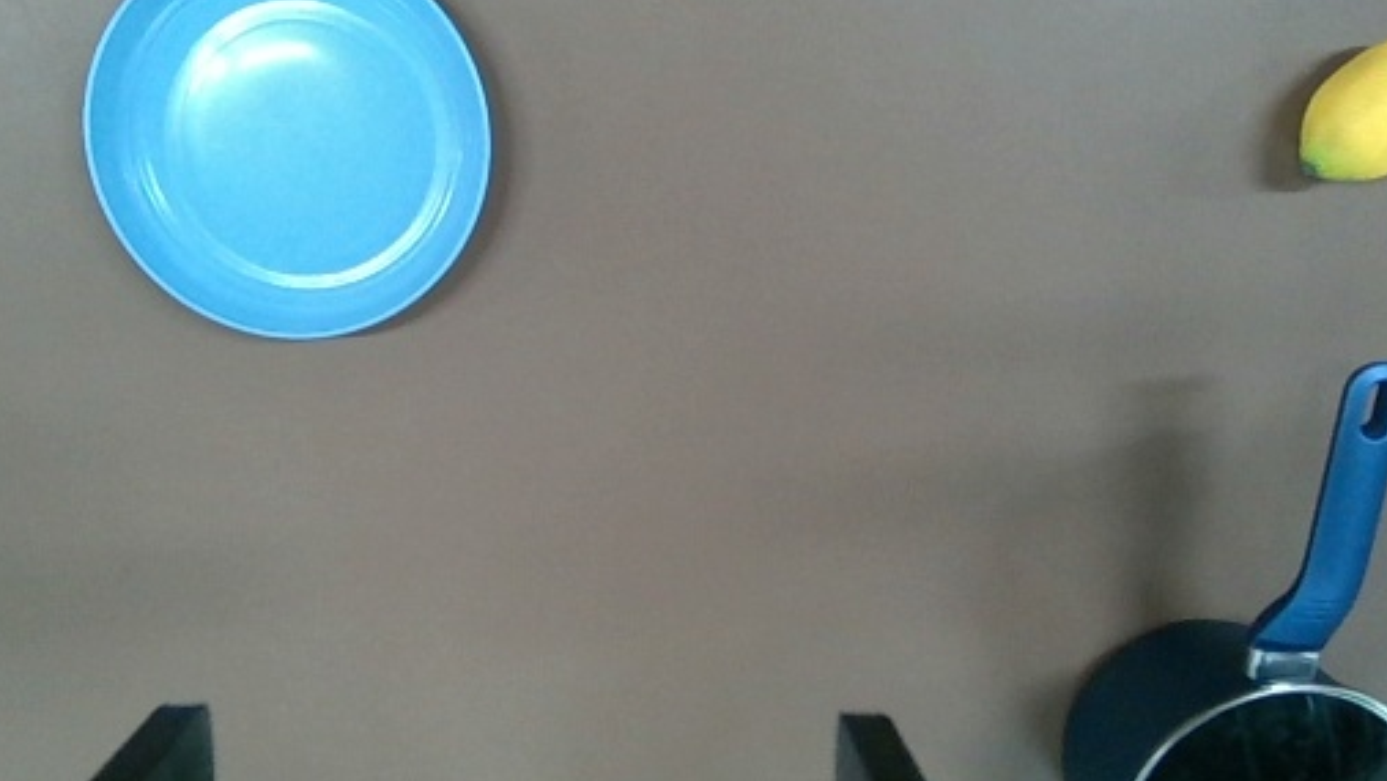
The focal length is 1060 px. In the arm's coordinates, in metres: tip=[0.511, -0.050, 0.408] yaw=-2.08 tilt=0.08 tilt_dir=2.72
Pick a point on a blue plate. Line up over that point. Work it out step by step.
Blue plate: at (289, 149)
Spot straight below the gripper: (570, 311)
Offset right in the picture ≈ -0.142 m
Offset up in the picture ≈ 0.087 m
Picture right, in the arm's axes = (cos(yaw), sin(yaw)) = (cos(-2.08), sin(-2.08)) = (-0.487, -0.873)
Picture up, in the arm's axes = (-sin(yaw), cos(yaw)) = (0.873, -0.487)
Move = offset right × picture right + offset up × picture up = -0.142 × (-0.487, -0.873) + 0.087 × (0.873, -0.487) = (0.145, 0.082) m
Target = tip + move = (0.511, -0.050) + (0.145, 0.082) = (0.656, 0.032) m
Distance to move = √(0.145² + 0.082²) = 0.167 m
Lined up before the move (within 0.02 m)? 0.167 ≥ 0.02, so no
